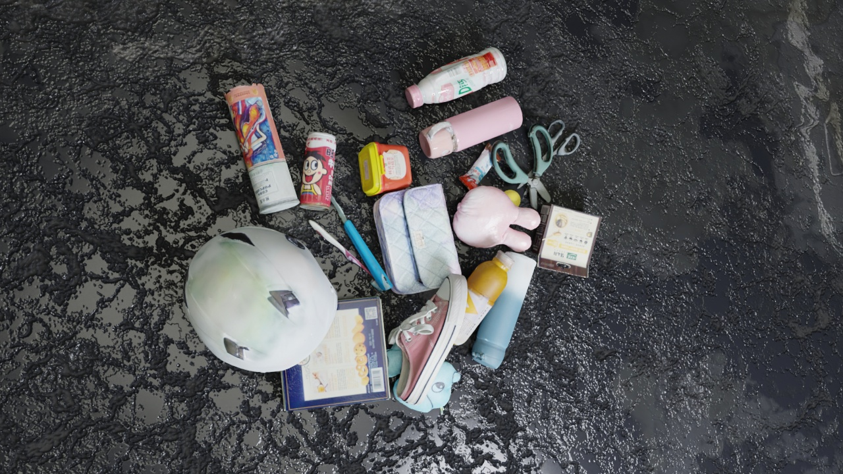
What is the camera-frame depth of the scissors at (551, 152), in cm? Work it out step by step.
Edges: (574, 132), (528, 186)
Physical size across the view ~ 14.5 cm
Size in pixels = sqrt((574 - 528)**2 + (186 - 132)**2) = 71 px
Focal length ~ 600 px
Distance from the camera = focal length * physical size / size in pixels = 600 * 14.5 / 71 = 122.5 cm
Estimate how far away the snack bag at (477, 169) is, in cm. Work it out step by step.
Edges: (491, 145), (461, 182)
Physical size across the view ~ 9.3 cm
Size in pixels = sqrt((491 - 461)**2 + (182 - 145)**2) = 48 px
Distance from the camera = focal length * physical size / size in pixels = 600 * 9.3 / 48 = 116.2 cm
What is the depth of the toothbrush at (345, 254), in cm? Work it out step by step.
Edges: (308, 221), (380, 288)
Physical size across the view ~ 18.1 cm
Size in pixels = sqrt((380 - 308)**2 + (288 - 221)**2) = 98 px
Distance from the camera = focal length * physical size / size in pixels = 600 * 18.1 / 98 = 110.8 cm
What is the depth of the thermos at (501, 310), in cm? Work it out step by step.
Edges: (523, 255), (483, 365)
Physical size across the view ~ 22.4 cm
Size in pixels = sqrt((523 - 483)**2 + (365 - 255)**2) = 117 px
Distance from the camera = focal length * physical size / size in pixels = 600 * 22.4 / 117 = 114.9 cm
